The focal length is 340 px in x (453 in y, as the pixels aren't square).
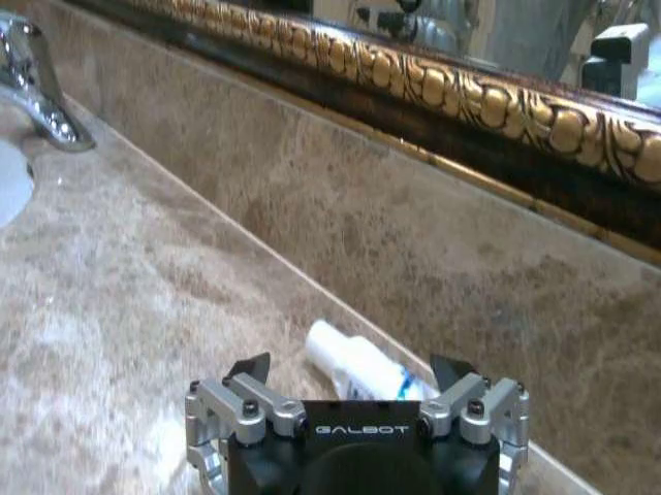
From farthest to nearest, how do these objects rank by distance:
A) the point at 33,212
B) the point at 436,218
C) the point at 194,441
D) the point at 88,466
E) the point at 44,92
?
1. the point at 44,92
2. the point at 33,212
3. the point at 436,218
4. the point at 88,466
5. the point at 194,441

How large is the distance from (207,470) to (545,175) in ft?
0.722

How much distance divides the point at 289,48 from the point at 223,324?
185 mm

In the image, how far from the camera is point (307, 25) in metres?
0.273

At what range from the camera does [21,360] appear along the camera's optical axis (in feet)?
0.774

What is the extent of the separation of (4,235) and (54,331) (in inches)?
5.58

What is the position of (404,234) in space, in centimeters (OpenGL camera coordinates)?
(5.8, 1.2, -27.2)

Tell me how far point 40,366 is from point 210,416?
6.80 inches

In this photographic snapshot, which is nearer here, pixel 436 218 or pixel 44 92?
pixel 436 218

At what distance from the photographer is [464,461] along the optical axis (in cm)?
10.9

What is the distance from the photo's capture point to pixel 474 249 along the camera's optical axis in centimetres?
24.1

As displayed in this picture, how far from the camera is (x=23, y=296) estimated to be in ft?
0.911

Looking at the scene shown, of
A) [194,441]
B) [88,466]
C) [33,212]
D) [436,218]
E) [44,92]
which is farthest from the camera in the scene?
[44,92]

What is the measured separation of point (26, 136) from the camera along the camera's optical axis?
490 mm

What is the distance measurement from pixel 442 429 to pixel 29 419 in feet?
0.812

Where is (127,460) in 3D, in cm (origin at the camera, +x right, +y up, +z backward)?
(-12.4, -9.3, -20.0)

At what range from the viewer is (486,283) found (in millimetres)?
241

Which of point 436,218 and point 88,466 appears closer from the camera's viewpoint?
point 88,466

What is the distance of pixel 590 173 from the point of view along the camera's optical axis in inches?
7.25

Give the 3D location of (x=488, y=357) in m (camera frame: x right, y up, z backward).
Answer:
(0.117, -0.059, -0.253)

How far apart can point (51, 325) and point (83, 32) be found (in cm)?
44.6

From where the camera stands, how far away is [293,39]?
27.8 cm

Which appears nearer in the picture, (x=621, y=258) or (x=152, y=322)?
(x=621, y=258)
